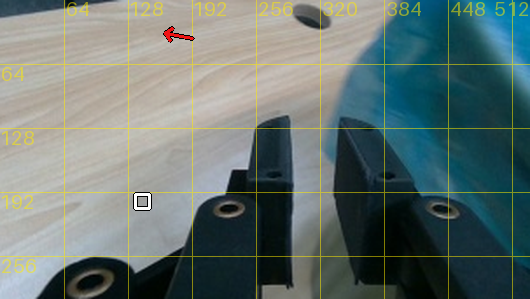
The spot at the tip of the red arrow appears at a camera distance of 0.364 m.
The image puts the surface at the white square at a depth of 0.256 m.
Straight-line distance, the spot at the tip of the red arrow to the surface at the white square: 0.182 m.
